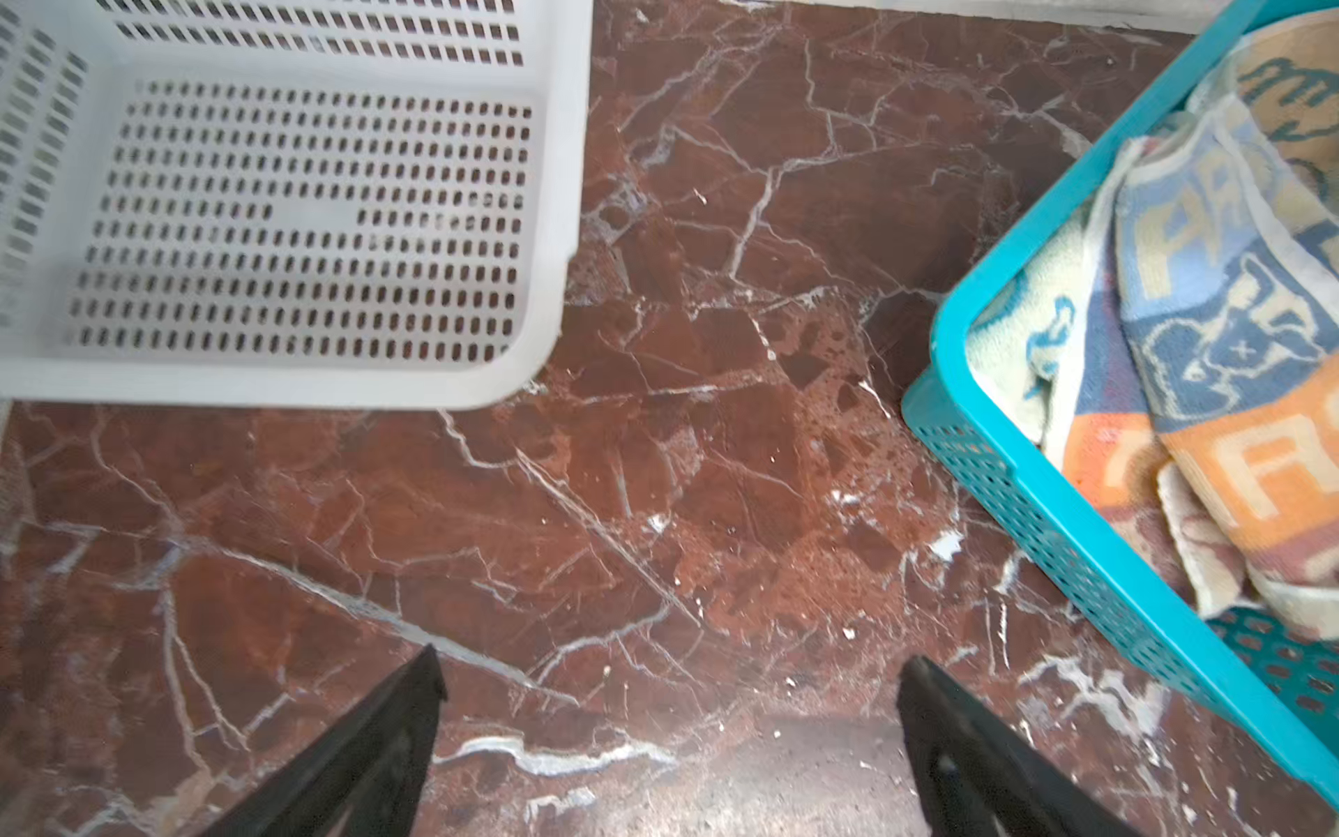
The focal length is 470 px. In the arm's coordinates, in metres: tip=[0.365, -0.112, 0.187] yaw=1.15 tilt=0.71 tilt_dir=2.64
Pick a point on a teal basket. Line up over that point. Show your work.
Teal basket: pixel (1188, 655)
Spot straight below the gripper: (641, 593)
Offset right in the picture ≈ 0.201 m
Offset up in the picture ≈ -0.013 m
Picture right, in the arm's axes = (cos(yaw), sin(yaw)) = (cos(1.15), sin(1.15)) = (0.408, 0.913)
Picture up, in the arm's axes = (-sin(yaw), cos(yaw)) = (-0.913, 0.408)
Move = offset right × picture right + offset up × picture up = 0.201 × (0.408, 0.913) + (-0.013) × (-0.913, 0.408) = (0.094, 0.178) m
Goal = tip + move = (0.365, -0.112) + (0.094, 0.178) = (0.459, 0.066) m
Distance to move = √(0.094² + 0.178²) = 0.201 m
Lined up to begin with (within 0.02 m)? 0.201 ≥ 0.02, so no
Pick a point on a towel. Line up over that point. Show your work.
Towel: pixel (1020, 333)
Spot straight below the gripper: (641, 593)
Offset right in the picture ≈ 0.172 m
Offset up in the picture ≈ 0.113 m
Picture right, in the arm's axes = (cos(yaw), sin(yaw)) = (cos(1.15), sin(1.15)) = (0.408, 0.913)
Picture up, in the arm's axes = (-sin(yaw), cos(yaw)) = (-0.913, 0.408)
Move = offset right × picture right + offset up × picture up = 0.172 × (0.408, 0.913) + 0.113 × (-0.913, 0.408) = (-0.033, 0.203) m
Goal = tip + move = (0.365, -0.112) + (-0.033, 0.203) = (0.332, 0.091) m
Distance to move = √((-0.033)² + 0.203²) = 0.206 m
Lined up to begin with (within 0.02 m)? 0.206 ≥ 0.02, so no
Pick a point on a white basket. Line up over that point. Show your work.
White basket: pixel (290, 181)
Spot straight below the gripper: (641, 593)
Offset right in the picture ≈ -0.222 m
Offset up in the picture ≈ 0.234 m
Picture right, in the arm's axes = (cos(yaw), sin(yaw)) = (cos(1.15), sin(1.15)) = (0.408, 0.913)
Picture up, in the arm's axes = (-sin(yaw), cos(yaw)) = (-0.913, 0.408)
Move = offset right × picture right + offset up × picture up = -0.222 × (0.408, 0.913) + 0.234 × (-0.913, 0.408) = (-0.304, -0.107) m
Goal = tip + move = (0.365, -0.112) + (-0.304, -0.107) = (0.061, -0.219) m
Distance to move = √((-0.304)² + (-0.107)²) = 0.322 m
Lined up to begin with (within 0.02 m)? 0.322 ≥ 0.02, so no
